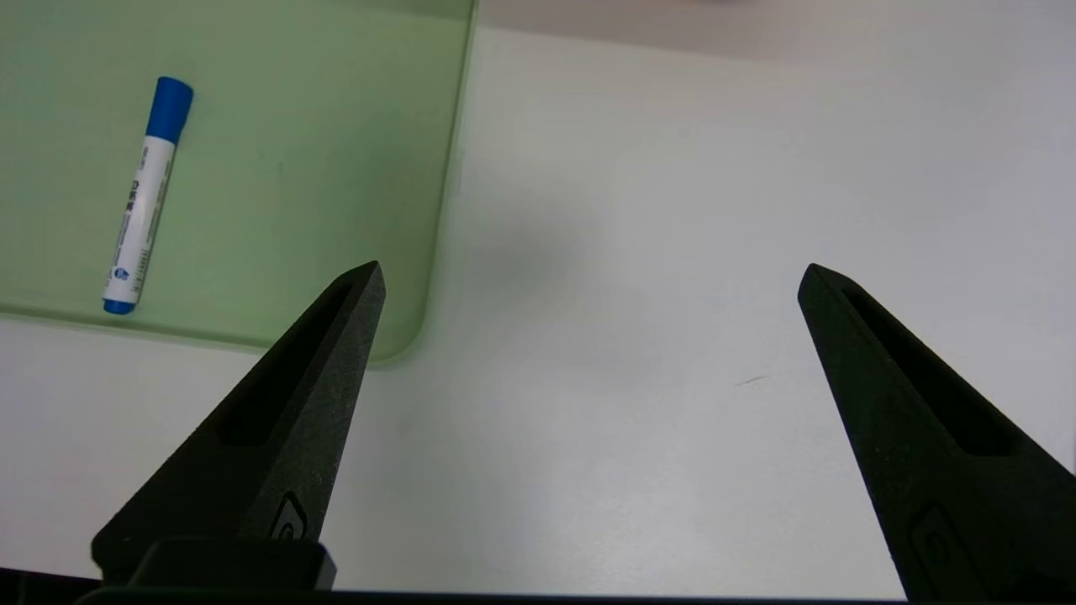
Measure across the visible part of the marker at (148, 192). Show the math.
True span: about 14.5 cm
Edge pixels: (118, 313), (177, 80)
Apparent span = sqrt((177 - 118)^2 + (313 - 80)^2) = 240 px
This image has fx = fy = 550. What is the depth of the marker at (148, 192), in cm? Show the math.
Distance = focal length * true span / apparent span = 550 * 14.5 / 240 = 33.2 cm
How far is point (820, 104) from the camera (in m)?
0.353
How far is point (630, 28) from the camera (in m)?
0.356
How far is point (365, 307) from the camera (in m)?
0.110
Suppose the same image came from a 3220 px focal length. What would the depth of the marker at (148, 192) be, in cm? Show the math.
Distance = focal length * true span / apparent span = 3220 * 14.5 / 240 = 194.5 cm
